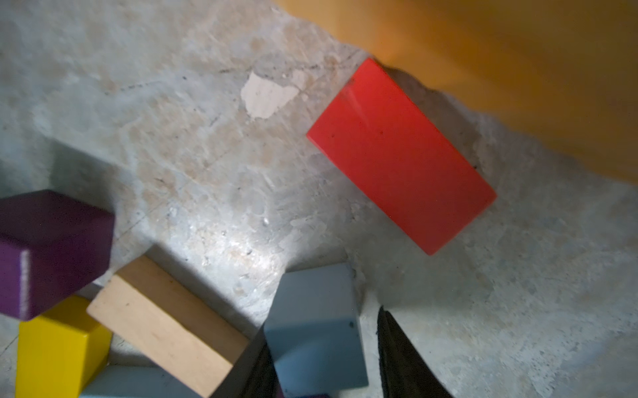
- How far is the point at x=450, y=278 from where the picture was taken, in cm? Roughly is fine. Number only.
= 10
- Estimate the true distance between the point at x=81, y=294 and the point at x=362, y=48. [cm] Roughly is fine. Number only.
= 16
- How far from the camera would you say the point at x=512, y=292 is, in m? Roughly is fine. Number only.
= 0.10
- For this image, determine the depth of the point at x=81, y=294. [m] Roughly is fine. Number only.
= 0.10
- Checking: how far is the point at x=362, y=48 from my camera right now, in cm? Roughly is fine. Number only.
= 8
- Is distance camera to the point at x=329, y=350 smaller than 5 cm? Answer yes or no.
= no
